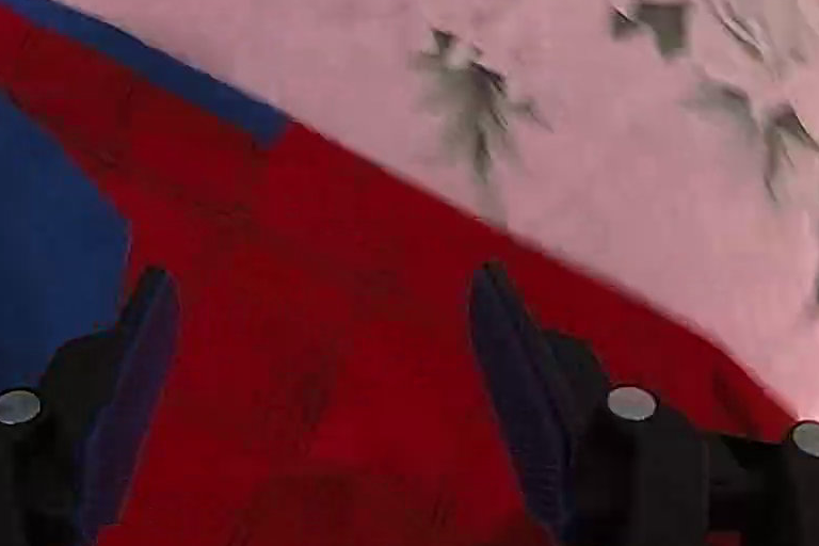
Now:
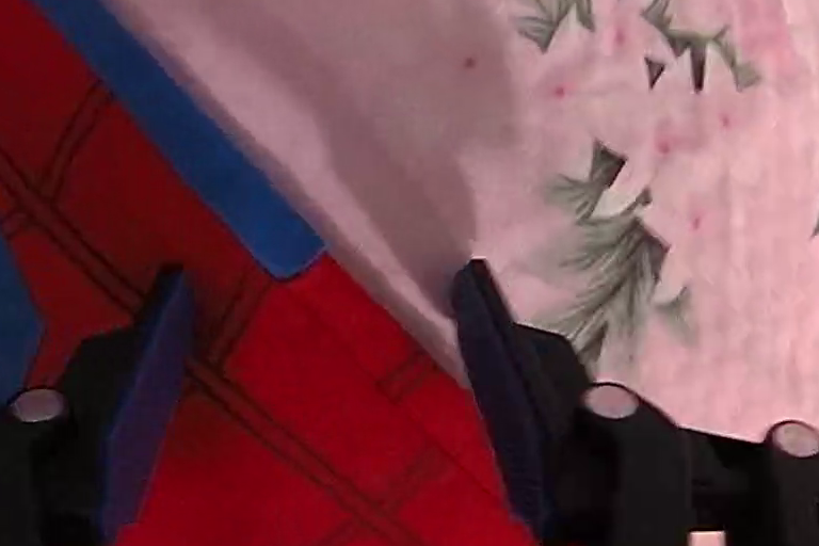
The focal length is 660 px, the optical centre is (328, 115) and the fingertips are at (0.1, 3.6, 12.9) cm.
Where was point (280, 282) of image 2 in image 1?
[273, 148]
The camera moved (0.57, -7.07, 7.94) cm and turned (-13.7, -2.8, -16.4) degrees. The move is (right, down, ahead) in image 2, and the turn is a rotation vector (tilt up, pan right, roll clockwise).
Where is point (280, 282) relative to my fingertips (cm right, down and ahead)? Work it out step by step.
In image 1: (273, 148)
Lens distortion: small
With the camera's turn undone = (273, 148) rotated by (13.7, 2.8, 16.4) degrees = (320, -22)
Disparity in y = -22 - 282 = -304 px
Pixels from centre = -22 - 115 = -137 px
Depth = (focal length × move down - pixels from centre × move ahead) / disparity = (660 × (-7.07) - (-137) × 7.94) / (-304) = (-4666.2 - (-1087.78)) / (-304) = -3578.42 / (-304) = 11.8 cm
Right of the camera = (x - centre x) × depth / focal length = (280 - 328) × 11.8 / 660 = -0.9 cm
Down from the camera = (y - centre y) × depth / focal length = (282 - 115) × 11.8 / 660 = 3.0 cm
From the fingertips = (right, down, depth) - fingertips = (-0.9, 3.0, 11.8) - (0.1, 3.6, 12.9) = (-1.0, -0.6, -1.1) cm
Between the fingers? yes
